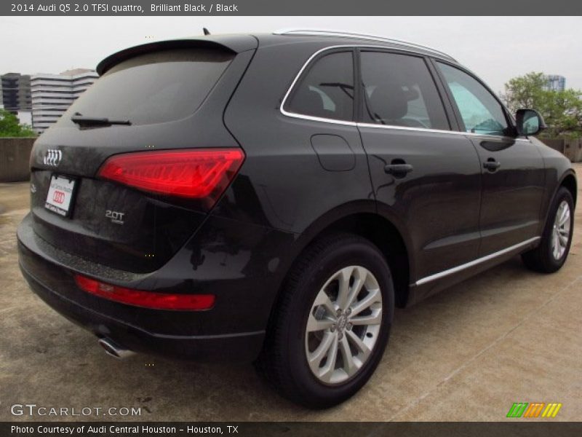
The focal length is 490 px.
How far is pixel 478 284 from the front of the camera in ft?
13.0

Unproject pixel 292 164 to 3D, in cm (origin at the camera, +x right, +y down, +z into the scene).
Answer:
(0, -21, 191)

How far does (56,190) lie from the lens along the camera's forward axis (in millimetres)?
2137

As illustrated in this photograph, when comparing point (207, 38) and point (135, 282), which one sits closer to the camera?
point (135, 282)

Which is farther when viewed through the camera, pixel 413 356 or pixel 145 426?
pixel 413 356

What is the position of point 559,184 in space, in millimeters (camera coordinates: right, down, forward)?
(2197, -277, 4035)

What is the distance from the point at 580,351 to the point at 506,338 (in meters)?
0.39

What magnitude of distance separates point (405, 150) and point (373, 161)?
0.29m

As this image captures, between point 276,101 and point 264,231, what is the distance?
0.56 meters

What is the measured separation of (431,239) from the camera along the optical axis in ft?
8.68

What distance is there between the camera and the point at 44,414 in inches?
83.0

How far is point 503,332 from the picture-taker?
9.94ft

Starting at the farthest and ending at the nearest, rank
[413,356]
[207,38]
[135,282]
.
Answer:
1. [413,356]
2. [207,38]
3. [135,282]

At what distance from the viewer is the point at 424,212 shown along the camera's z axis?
255cm

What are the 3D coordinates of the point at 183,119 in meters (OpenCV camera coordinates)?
(-0.40, -0.37, 1.83)

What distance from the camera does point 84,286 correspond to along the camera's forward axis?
190 cm

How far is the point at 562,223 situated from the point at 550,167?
0.71 metres

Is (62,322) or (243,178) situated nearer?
(243,178)

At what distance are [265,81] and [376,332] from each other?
1.25 metres

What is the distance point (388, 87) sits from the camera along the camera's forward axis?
2596 millimetres

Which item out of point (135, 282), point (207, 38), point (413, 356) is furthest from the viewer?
point (413, 356)

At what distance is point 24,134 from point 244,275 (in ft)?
265

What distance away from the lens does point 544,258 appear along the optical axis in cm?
410
